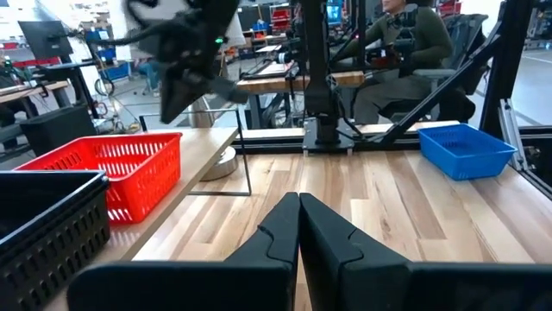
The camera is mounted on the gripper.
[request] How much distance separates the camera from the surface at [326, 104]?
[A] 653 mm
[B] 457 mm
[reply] A
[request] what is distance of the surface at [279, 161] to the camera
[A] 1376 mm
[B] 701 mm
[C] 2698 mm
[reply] B
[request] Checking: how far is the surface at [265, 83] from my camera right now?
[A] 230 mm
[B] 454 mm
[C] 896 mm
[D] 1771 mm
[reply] D
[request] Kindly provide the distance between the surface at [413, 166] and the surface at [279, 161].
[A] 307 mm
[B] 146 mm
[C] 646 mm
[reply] A
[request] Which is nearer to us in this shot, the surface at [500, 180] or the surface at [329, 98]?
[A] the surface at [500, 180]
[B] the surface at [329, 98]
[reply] A
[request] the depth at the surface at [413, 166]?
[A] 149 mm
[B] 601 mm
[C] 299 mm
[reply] B
